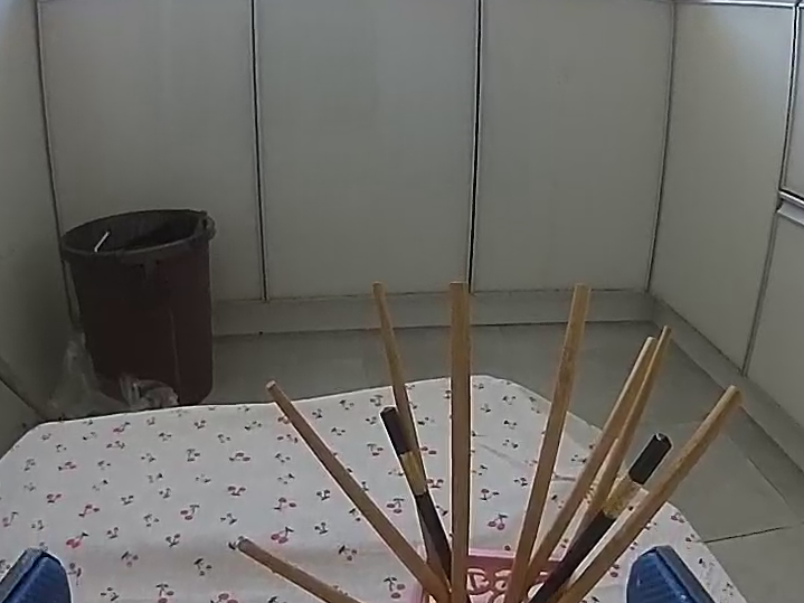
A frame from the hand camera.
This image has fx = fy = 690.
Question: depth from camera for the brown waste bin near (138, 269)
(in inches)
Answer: Close to 39 in.

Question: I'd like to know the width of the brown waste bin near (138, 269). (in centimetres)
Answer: My estimate is 22 cm.

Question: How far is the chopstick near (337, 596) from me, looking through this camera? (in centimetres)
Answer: Approximately 22 cm.

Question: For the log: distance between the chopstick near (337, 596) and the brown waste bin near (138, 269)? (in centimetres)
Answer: About 86 cm apart.

